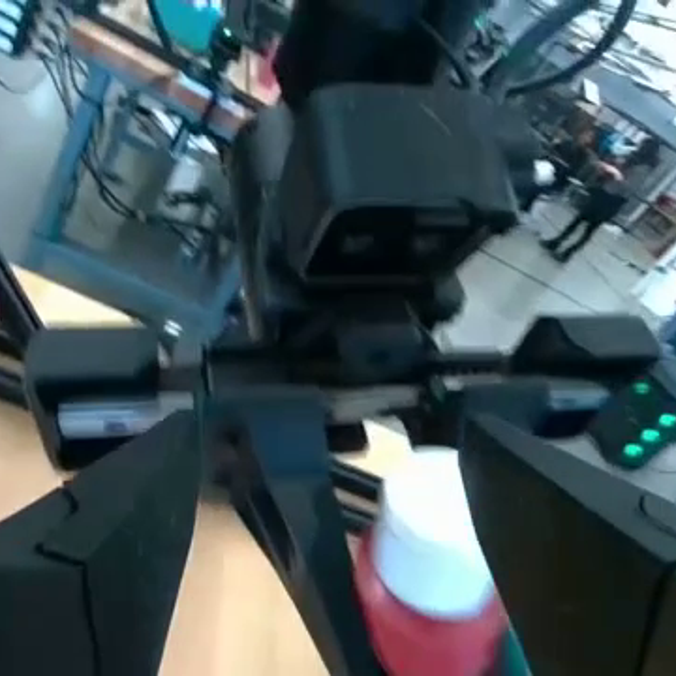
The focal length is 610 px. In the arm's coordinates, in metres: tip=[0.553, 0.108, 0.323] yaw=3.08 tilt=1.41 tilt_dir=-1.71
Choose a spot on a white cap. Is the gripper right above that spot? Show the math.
White cap: at (427, 554)
Going straight down, the gripper lands: below the image
Gap right in the image: about 0.024 m
Gap up in the image: about -0.010 m (measured parallel to the ground, though from here the point appears above the landing spot)
Image right, in the arm's axes = (cos(yaw), sin(yaw)) = (cos(3.08), sin(3.08)) = (-0.998, 0.062)
Image up, in the arm's axes = (-sin(yaw), cos(yaw)) = (-0.062, -0.998)
Move = gap right * image right + gap up * image up = 0.024 * (-0.998, 0.062) + (-0.010) * (-0.062, -0.998) = (-0.023, 0.011) m
New position = tip + move = (0.553, 0.108) + (-0.023, 0.011) = (0.530, 0.119) m
Length of the move = sqrt((-0.023)^2 + 0.011^2) = 0.025 m
Lined up (within 0.02 m)? 0.025 >= 0.02, so no
